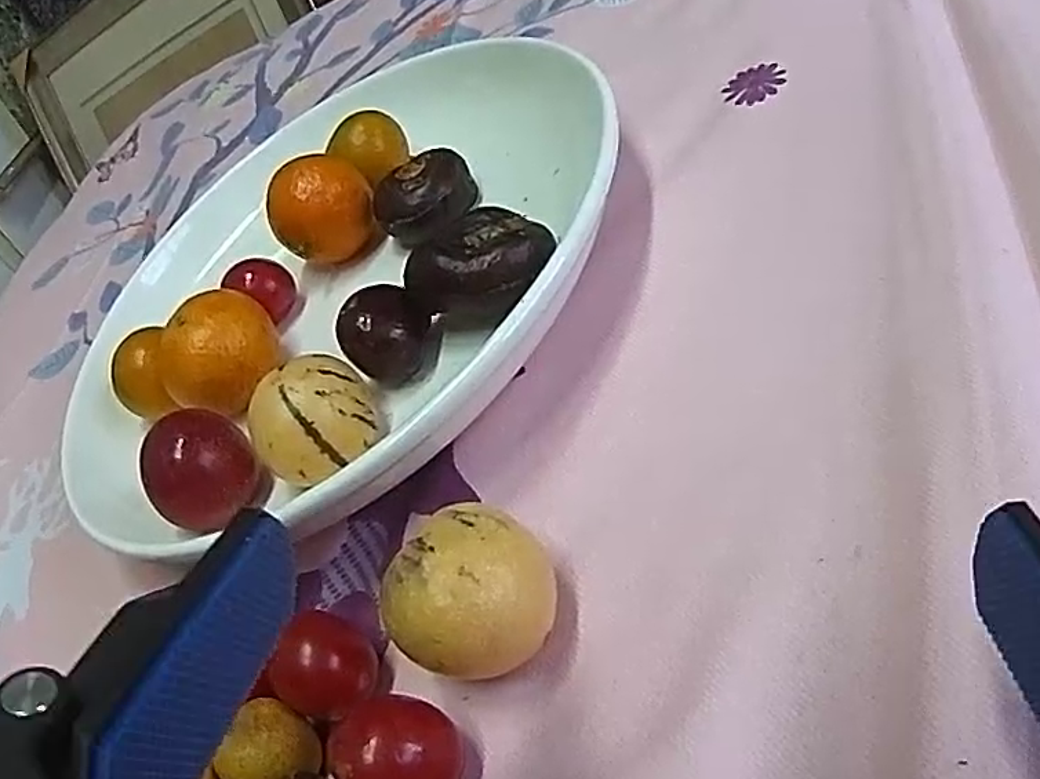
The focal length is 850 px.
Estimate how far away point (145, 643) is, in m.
0.074
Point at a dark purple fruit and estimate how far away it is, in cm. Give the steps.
Position in the image: (382, 326)
Opposite edges: (349, 297), (424, 372)
Size in the image = √((424 − 349)² + (372 − 297)²) = 106 px
True size ≈ 3.3 cm
Distance from the camera = focal length × true size / size in the image = 850 × 3.3 / 106 = 26.5 cm
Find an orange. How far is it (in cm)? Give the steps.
Position in the image: (322, 196)
Opposite edges: (312, 154), (326, 263)
Size in the image = √((326 − 312)² + (263 − 154)²) = 110 px
True size ≈ 4.2 cm
Distance from the camera = focal length × true size / size in the image = 850 × 4.2 / 110 = 32.5 cm
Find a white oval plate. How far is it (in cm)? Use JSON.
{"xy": [520, 108], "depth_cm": 33.7}
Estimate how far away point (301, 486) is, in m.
0.230
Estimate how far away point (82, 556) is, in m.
0.285
